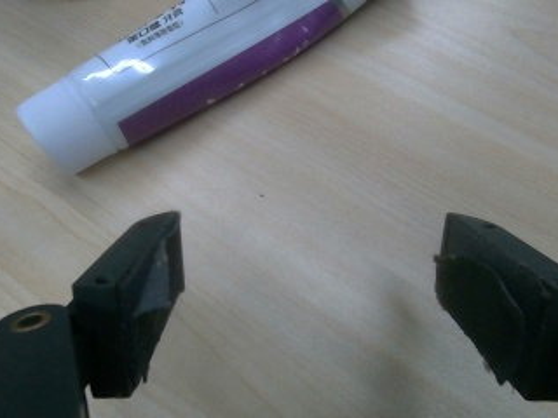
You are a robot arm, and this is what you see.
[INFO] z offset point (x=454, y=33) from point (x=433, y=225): 38 mm
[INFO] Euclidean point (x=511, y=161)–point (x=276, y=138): 90 mm
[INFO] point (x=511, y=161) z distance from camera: 143 mm
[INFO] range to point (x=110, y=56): 127 mm
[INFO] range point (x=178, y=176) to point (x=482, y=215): 110 mm
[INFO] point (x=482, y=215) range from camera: 134 mm
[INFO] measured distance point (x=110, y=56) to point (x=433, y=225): 125 mm
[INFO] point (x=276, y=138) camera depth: 147 mm
